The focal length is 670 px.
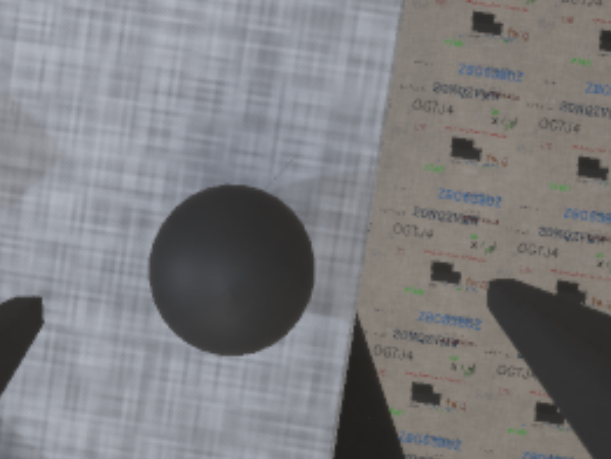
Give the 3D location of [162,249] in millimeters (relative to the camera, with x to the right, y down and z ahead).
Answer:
(-46, 5, 216)

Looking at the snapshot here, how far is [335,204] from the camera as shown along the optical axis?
0.260m

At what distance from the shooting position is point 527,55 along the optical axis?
1025 millimetres

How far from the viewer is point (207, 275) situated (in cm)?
20.7

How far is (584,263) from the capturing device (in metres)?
1.105

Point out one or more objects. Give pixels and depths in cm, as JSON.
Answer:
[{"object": "ball", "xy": [232, 270], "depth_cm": 20.7}]

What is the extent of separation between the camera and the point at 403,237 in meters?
1.084

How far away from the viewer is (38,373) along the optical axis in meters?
0.271

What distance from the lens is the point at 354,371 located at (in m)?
0.706

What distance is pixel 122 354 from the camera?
271 mm
